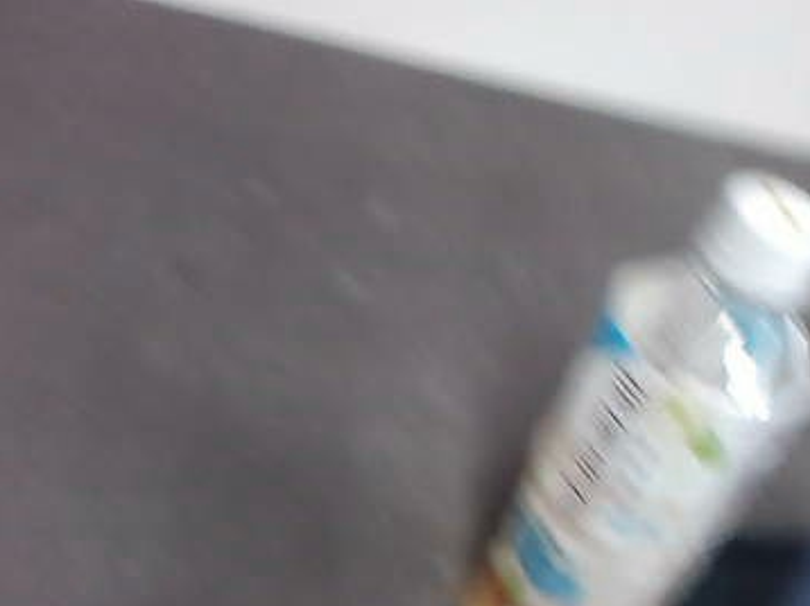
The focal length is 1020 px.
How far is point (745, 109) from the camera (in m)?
0.74
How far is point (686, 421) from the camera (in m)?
0.27
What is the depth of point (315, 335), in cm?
48.2
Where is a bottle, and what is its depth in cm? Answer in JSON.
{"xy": [691, 387], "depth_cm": 27.0}
